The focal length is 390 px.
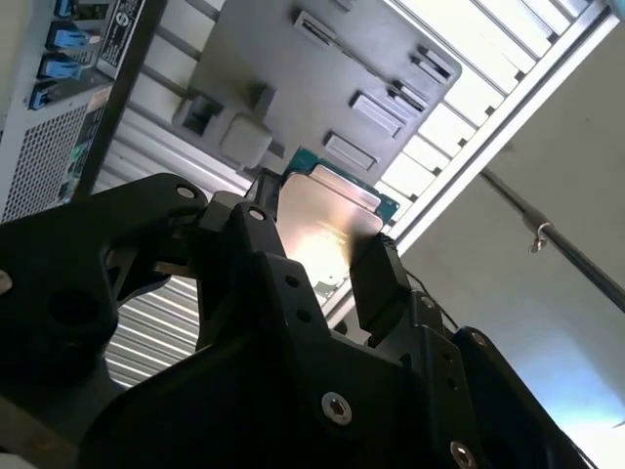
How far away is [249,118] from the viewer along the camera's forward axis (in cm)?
25.9

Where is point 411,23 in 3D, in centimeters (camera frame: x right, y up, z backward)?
(9.1, 19.1, -34.9)

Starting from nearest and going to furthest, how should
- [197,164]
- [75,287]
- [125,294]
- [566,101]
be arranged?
1. [75,287]
2. [125,294]
3. [197,164]
4. [566,101]

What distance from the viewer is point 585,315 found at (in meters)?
1.689

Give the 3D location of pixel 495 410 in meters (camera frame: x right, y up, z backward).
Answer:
(0.046, -0.044, -0.095)

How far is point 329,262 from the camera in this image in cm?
15.3

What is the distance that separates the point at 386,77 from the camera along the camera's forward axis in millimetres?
371

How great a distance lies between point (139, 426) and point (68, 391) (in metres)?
0.015

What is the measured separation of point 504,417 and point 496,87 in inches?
14.78

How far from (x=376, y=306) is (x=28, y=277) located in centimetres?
9.4

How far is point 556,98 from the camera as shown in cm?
118.8

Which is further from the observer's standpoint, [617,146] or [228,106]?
[617,146]

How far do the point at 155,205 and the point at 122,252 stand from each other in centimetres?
1.5

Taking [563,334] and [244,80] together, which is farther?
[563,334]

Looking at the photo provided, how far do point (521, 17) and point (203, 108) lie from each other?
12.20 inches

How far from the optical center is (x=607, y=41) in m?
1.111

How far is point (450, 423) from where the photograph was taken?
0.072m

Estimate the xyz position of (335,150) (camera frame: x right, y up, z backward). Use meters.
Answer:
(0.024, 0.085, -0.396)

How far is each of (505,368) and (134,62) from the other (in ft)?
1.250

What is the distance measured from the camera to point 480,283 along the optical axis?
5.174ft

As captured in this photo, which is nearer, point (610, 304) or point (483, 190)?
point (483, 190)

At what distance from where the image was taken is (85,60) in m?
0.321

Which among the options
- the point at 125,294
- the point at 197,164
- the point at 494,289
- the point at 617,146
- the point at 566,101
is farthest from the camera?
the point at 494,289
